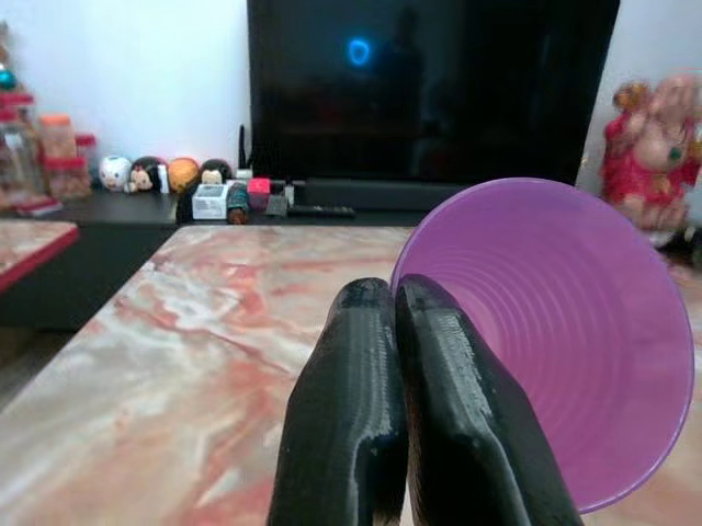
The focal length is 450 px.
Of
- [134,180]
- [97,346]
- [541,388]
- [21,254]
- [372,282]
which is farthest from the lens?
[134,180]

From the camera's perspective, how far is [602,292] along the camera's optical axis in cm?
12.6

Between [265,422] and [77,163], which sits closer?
[265,422]

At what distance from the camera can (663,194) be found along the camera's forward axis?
136.0 cm

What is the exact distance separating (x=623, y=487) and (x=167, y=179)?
4.926 feet

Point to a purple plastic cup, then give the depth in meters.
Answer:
(558, 329), 0.140 meters

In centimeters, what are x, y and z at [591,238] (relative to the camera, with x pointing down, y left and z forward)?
(-0.6, -6.6, 12.1)

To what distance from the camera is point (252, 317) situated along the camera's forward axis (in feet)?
1.479

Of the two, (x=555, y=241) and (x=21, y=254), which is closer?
(x=555, y=241)

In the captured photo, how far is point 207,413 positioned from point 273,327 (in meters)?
0.125

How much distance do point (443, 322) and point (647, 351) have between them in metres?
0.076

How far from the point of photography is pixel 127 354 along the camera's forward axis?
0.386 meters

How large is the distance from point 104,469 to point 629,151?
61.50 inches

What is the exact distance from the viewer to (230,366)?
375 mm

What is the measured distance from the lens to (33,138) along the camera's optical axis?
1.242 m

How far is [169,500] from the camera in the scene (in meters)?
0.256

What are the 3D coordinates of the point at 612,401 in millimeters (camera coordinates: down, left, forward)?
(38, -69, 116)

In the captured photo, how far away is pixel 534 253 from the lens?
0.446ft
